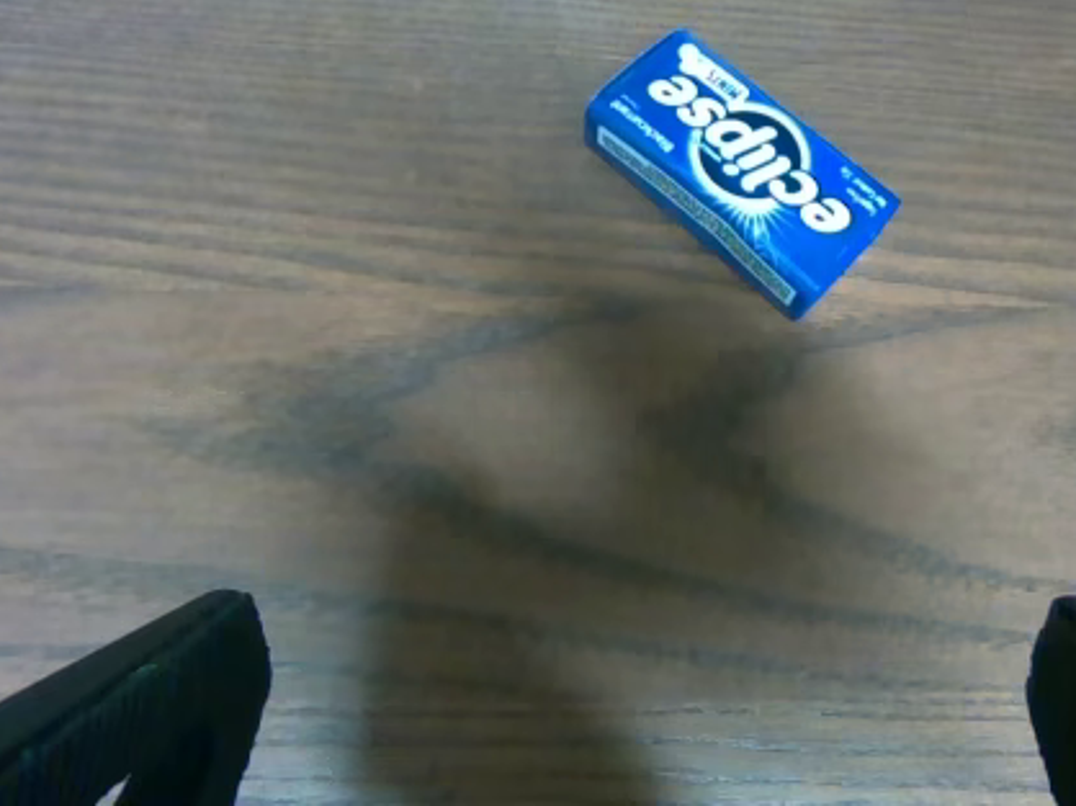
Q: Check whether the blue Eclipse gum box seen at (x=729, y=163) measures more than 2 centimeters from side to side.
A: Yep.
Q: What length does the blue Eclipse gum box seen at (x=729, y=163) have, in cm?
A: ~7.7 centimeters.
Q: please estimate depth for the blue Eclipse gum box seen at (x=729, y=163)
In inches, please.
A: ~8.2 inches.
